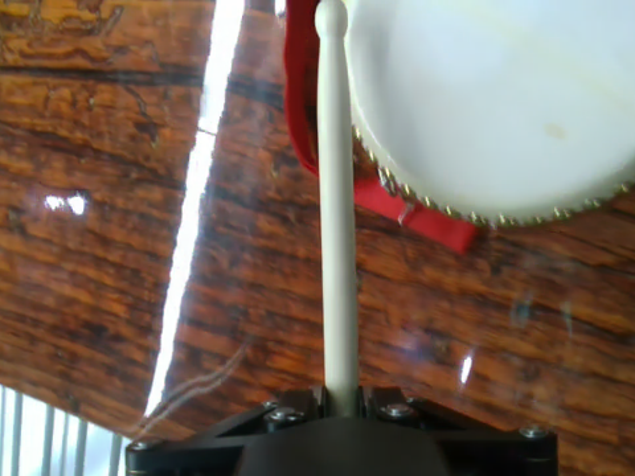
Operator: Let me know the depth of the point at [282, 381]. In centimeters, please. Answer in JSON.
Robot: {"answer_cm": 48.0}
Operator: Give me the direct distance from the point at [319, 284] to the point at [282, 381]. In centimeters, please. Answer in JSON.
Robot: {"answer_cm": 9.2}
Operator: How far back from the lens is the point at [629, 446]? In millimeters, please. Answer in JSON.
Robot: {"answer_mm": 381}
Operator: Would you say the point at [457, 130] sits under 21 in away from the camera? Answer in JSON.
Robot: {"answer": true}
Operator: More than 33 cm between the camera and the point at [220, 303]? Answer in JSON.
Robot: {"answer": true}
